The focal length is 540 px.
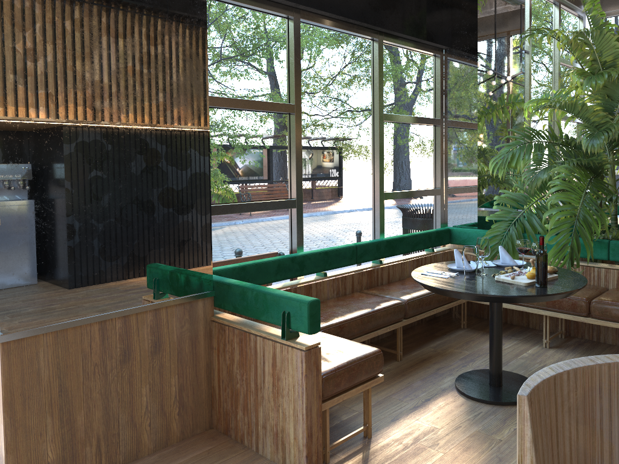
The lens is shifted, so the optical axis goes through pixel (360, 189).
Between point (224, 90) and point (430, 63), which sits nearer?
point (224, 90)

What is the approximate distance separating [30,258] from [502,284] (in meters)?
2.46

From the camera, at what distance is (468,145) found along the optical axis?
526 centimetres

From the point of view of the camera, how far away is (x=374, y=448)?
110 inches

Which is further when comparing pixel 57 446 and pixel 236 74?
pixel 236 74

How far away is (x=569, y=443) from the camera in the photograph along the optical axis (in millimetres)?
932

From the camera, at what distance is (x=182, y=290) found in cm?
288

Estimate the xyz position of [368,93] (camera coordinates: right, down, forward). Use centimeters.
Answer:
(7, -83, 464)

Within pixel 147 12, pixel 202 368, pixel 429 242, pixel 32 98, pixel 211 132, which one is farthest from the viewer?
pixel 429 242

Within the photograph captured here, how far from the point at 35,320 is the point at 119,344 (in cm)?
41

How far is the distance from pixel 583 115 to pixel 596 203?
910 millimetres

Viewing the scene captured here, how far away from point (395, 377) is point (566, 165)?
230 centimetres

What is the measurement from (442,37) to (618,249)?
8.23 feet

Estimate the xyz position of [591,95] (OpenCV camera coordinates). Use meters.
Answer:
(2.19, -0.89, 5.09)

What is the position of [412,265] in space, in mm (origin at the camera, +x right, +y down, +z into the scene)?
(470, 692, 4854)

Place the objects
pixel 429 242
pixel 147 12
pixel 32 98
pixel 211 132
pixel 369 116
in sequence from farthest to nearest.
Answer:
pixel 429 242 → pixel 369 116 → pixel 211 132 → pixel 147 12 → pixel 32 98

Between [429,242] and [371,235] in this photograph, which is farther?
[429,242]

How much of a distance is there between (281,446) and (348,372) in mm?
471

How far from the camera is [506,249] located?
15.6 feet

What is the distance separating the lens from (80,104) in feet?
8.10

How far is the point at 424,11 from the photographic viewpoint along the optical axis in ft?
16.4

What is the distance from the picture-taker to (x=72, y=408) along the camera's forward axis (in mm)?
2472

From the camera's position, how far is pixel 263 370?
2.71m
